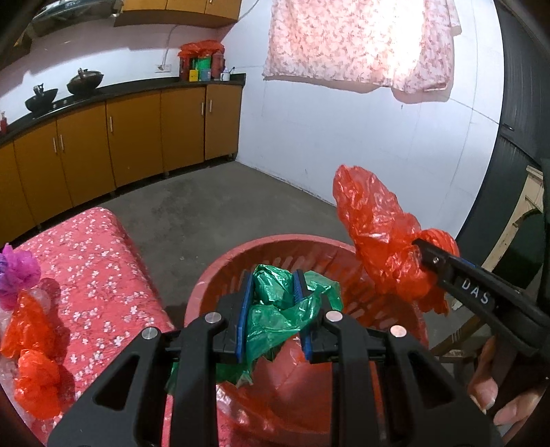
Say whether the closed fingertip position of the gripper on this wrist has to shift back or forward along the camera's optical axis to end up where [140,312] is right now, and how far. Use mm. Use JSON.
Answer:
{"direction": "forward", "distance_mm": 43}

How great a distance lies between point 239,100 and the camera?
163.7 centimetres

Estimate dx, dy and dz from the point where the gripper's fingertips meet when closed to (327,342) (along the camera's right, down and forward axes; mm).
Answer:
(19, 9, -64)

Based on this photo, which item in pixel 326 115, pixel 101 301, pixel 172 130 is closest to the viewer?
pixel 101 301

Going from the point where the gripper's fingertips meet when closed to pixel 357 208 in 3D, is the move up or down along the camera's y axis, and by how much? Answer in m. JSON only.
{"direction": "up", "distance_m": 0.046}

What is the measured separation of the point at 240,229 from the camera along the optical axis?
1.138 metres

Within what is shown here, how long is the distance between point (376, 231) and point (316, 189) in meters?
1.397

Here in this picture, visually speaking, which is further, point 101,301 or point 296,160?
point 296,160

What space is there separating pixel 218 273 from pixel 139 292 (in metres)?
0.098

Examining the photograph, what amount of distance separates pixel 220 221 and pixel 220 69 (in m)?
1.503

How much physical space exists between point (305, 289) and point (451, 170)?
1209mm

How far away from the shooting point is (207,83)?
1.343 metres

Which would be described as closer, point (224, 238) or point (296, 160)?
point (224, 238)

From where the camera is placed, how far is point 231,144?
1850 mm

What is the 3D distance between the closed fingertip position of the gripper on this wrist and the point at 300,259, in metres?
0.199

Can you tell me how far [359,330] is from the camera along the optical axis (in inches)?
2.62

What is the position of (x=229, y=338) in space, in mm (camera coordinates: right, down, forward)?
(-16, 42, 68)

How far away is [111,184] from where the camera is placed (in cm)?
118.0

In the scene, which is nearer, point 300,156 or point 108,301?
point 108,301

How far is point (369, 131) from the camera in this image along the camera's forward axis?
1.071 meters

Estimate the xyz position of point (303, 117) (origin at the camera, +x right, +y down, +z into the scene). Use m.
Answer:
(0.199, -0.730, 1.335)

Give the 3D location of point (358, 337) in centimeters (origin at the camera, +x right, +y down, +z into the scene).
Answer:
(3.0, 4.0, 6.3)

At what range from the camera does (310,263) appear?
0.328m

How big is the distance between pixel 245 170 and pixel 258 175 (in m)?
0.140

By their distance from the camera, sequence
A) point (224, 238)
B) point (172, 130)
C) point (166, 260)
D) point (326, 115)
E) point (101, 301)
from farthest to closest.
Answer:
point (172, 130), point (326, 115), point (224, 238), point (166, 260), point (101, 301)

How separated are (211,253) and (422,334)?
91.8 centimetres

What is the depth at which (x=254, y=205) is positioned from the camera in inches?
53.53
